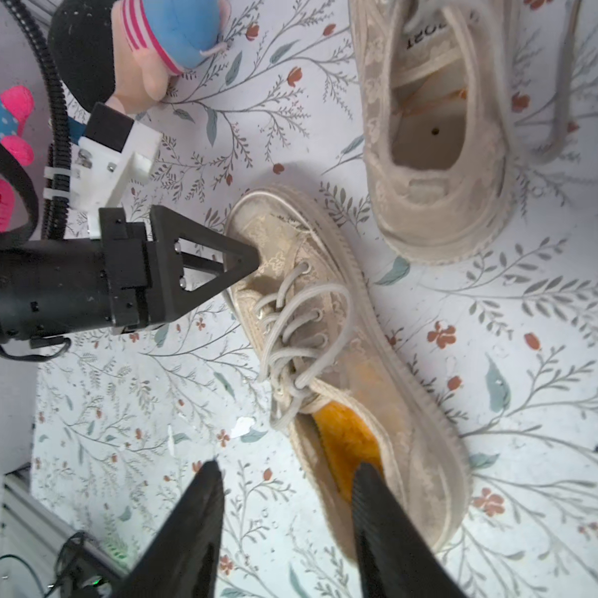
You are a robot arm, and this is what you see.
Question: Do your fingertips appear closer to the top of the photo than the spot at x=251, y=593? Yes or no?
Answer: Yes.

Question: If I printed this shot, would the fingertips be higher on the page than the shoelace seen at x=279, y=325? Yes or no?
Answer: No.

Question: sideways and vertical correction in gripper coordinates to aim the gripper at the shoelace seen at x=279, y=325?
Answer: It's 0.3 inches to the left and 1.0 inches down in the gripper's frame.

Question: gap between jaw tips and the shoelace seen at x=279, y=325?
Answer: It measures 4.9 inches.

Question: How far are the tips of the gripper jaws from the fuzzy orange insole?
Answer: approx 5.5 inches

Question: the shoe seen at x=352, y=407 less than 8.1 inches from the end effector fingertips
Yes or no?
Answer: Yes.

